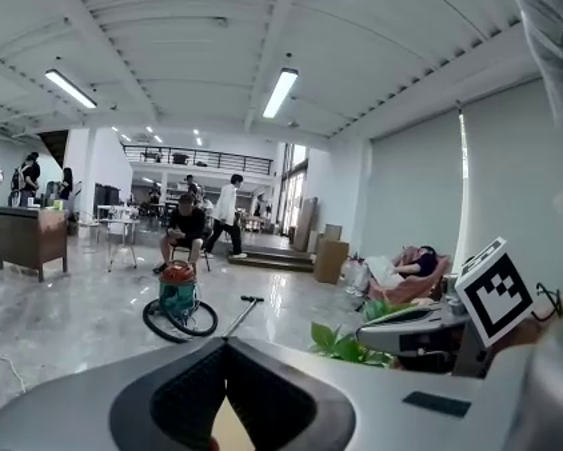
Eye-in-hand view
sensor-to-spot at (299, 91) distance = 9.6 feet.
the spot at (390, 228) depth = 10.4 feet.
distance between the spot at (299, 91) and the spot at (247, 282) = 9.8 feet.
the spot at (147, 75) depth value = 7.3 feet.
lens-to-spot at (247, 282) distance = 9.0 feet.
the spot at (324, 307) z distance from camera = 7.8 feet.
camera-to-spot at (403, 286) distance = 6.1 feet.
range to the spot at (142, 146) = 13.7 feet.
